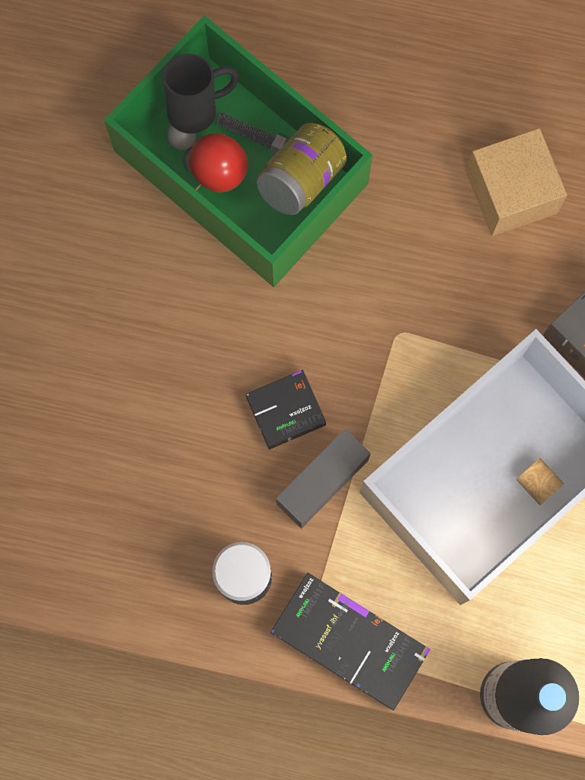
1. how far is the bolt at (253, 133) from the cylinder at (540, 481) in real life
0.62 metres
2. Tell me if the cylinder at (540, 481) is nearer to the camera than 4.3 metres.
yes
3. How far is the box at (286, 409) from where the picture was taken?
2.05 metres
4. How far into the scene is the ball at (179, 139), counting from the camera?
2.09 metres
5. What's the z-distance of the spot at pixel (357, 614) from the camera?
1.98 metres
